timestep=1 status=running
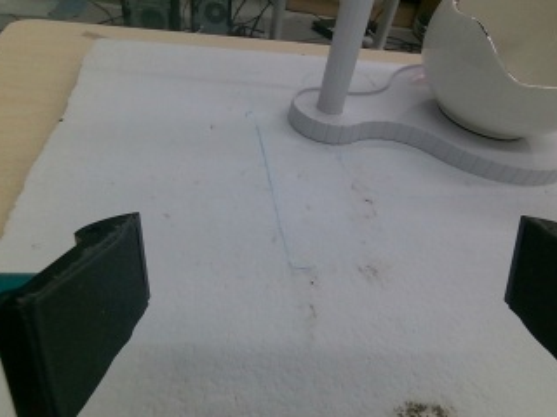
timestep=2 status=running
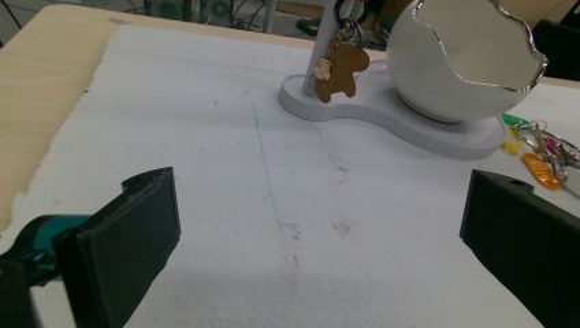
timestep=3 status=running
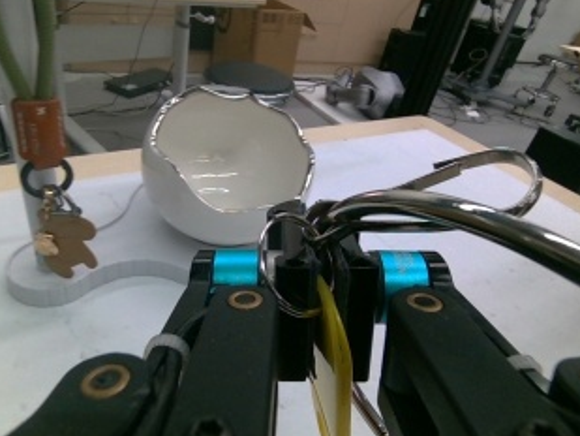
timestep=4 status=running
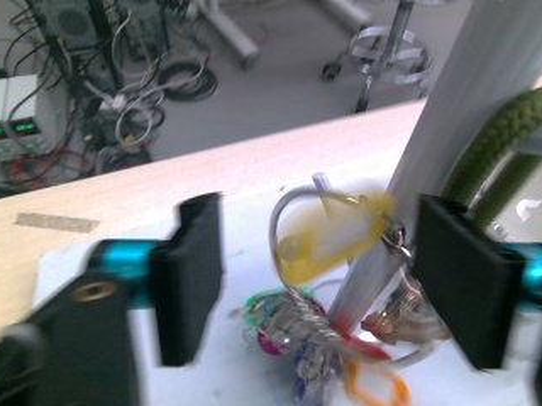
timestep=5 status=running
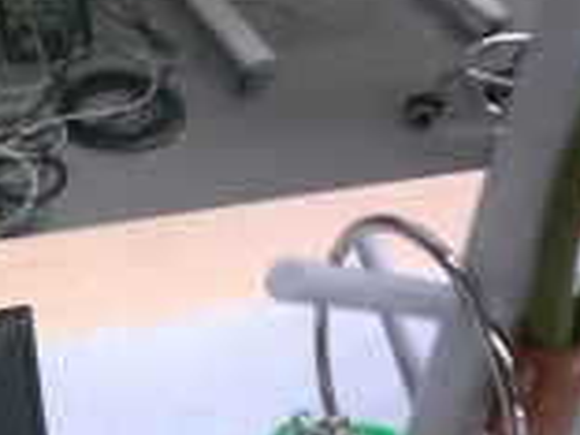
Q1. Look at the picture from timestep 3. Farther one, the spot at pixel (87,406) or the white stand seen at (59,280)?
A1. The white stand seen at (59,280) is further away.

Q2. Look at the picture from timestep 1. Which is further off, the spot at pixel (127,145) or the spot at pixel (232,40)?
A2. The spot at pixel (232,40) is further away.

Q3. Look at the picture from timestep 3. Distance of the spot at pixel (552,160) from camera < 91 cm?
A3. Nope

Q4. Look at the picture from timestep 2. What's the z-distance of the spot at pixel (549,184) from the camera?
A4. Roughly 28 cm.

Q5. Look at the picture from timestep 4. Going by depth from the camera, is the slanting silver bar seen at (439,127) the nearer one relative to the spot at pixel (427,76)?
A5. Yep

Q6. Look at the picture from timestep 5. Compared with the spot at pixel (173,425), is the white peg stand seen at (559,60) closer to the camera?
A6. Yep

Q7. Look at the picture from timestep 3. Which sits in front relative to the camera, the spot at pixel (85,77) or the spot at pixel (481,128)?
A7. It looks like the spot at pixel (85,77) is nearer.

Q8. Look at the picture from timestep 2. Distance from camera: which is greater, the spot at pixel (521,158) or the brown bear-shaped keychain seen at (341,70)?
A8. I'd go with the spot at pixel (521,158).

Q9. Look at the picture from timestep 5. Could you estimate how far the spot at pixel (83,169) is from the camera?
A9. I'd say 142 cm.

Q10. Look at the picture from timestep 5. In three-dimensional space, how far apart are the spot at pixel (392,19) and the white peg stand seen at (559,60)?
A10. Roughly 184 cm in a straight line.

